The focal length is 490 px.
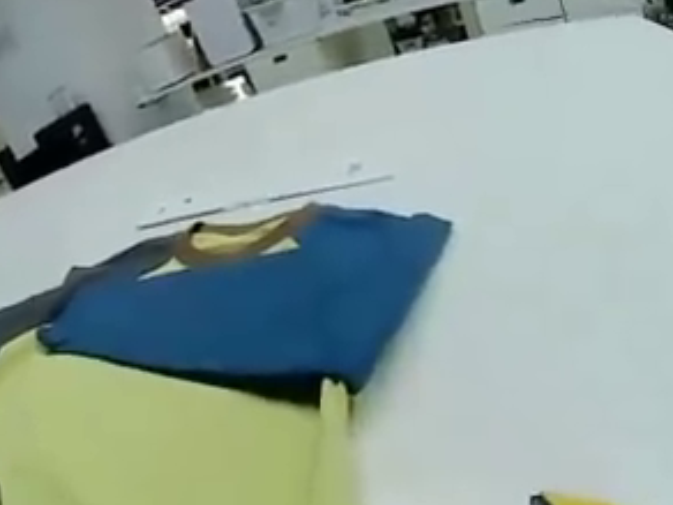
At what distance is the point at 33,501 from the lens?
0.633ft

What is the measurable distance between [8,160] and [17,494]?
347.1 cm

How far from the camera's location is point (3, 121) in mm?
2599

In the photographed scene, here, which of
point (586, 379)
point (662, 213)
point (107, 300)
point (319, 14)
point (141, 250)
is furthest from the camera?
point (319, 14)

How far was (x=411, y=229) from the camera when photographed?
0.31m

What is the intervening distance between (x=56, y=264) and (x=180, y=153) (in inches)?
13.33

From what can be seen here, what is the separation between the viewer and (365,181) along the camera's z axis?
0.42 metres

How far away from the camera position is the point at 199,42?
227.7 cm

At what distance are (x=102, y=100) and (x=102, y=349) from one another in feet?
8.86

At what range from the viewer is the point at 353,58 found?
104.76 inches

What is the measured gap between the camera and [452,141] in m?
0.44

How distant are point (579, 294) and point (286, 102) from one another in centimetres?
73.9

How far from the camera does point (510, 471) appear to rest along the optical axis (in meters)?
0.15

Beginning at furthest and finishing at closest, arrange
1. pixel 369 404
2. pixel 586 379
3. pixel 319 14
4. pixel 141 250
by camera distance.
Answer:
1. pixel 319 14
2. pixel 141 250
3. pixel 369 404
4. pixel 586 379

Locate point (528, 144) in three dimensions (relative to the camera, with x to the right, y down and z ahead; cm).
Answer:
(16.5, -9.0, 38.3)

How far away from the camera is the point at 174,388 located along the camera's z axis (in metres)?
0.25

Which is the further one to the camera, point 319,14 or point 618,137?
point 319,14

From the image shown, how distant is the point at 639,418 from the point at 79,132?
2.81 metres

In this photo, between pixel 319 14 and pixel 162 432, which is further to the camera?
pixel 319 14

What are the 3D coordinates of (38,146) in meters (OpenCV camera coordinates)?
(-1.749, -0.656, 2.451)

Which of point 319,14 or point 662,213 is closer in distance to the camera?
point 662,213

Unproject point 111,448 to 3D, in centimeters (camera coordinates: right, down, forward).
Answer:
(-11.4, 10.3, 21.9)

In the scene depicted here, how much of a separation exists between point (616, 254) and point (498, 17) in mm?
2038
